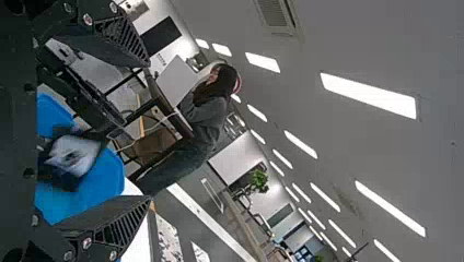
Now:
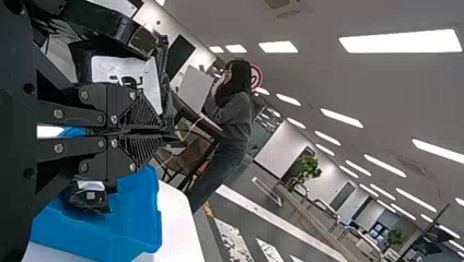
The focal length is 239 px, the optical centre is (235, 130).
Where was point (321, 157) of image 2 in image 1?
[271, 175]
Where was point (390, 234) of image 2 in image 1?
[312, 259]
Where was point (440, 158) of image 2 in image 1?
[371, 202]
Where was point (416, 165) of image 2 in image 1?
[351, 203]
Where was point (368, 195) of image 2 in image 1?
[302, 220]
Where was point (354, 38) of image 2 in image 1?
[333, 77]
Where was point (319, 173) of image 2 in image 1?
[266, 189]
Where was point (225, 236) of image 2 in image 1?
[162, 234]
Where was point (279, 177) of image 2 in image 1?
[228, 184]
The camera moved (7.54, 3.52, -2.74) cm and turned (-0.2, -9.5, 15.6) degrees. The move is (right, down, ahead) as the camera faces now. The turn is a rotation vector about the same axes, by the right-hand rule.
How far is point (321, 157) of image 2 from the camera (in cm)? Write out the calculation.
Same point in image 1: (271, 175)
Lens distortion: small
Without the rotation = (271, 175) rotated by (0.2, 9.5, -15.6) degrees = (324, 159)
Shift in x = 324 - 321 = 3 px, too small to triangulate
Depth by eye ≈ 628.3 cm
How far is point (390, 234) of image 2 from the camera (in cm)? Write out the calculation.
Same point in image 1: (312, 259)
Lens distortion: small
Without the rotation = (312, 259) rotated by (0.2, 9.5, -15.6) degrees = (394, 236)
Shift in x = 394 - 390 = 4 px, too small to triangulate
Depth by eye ≈ 590.0 cm
